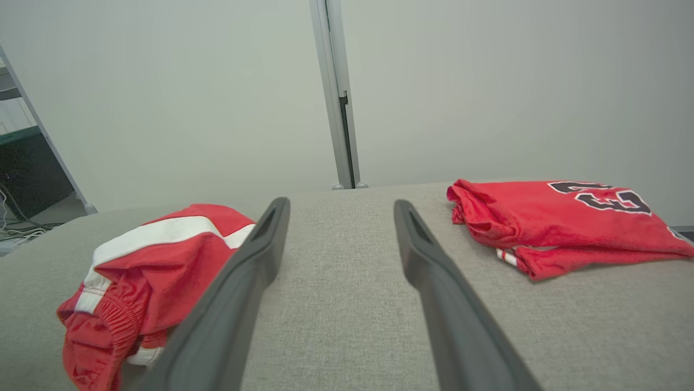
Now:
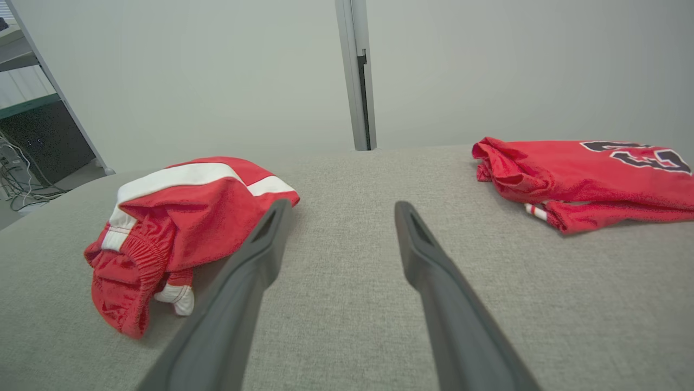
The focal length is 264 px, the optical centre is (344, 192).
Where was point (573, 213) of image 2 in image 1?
[541, 258]
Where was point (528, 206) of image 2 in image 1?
[499, 251]
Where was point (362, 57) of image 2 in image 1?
[344, 98]
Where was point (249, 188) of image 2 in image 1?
[227, 240]
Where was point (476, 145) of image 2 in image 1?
[450, 188]
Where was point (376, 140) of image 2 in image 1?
[359, 174]
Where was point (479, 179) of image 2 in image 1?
[454, 222]
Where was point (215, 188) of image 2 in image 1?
[192, 246]
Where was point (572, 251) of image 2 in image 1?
[541, 298]
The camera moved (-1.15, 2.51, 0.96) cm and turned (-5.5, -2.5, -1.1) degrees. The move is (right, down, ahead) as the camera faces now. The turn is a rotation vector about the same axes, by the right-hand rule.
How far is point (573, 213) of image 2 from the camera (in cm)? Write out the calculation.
In image 1: (541, 258)
Lens distortion: too large to triangulate
Depth ≈ 23.4 cm
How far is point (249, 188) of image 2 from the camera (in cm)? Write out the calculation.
In image 1: (227, 240)
Lens distortion: small
With the camera's turn undone = (227, 240) rotated by (5.5, 2.5, 1.1) degrees = (241, 211)
Disparity in y = 211 - 188 = 23 px
Pixels from centre = 211 - 192 = 19 px
Depth = (focal length · move down - pixels from centre · move ahead) / disparity = (264 · 2.51 - 19 · 0.96) / 23 = (662.64 - 18.24) / 23 = 644.4 / 23 = 28.0 cm
